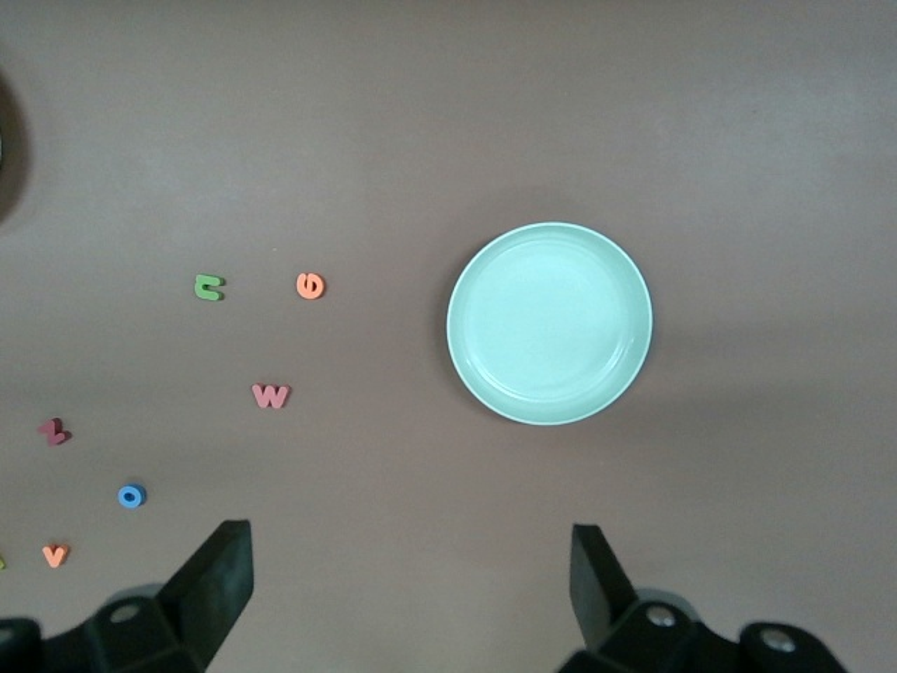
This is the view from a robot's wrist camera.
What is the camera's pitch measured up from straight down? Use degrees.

10

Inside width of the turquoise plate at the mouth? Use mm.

187

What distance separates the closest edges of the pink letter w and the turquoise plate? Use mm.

170

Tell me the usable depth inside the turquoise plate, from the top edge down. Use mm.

19

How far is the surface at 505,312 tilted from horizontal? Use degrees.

2

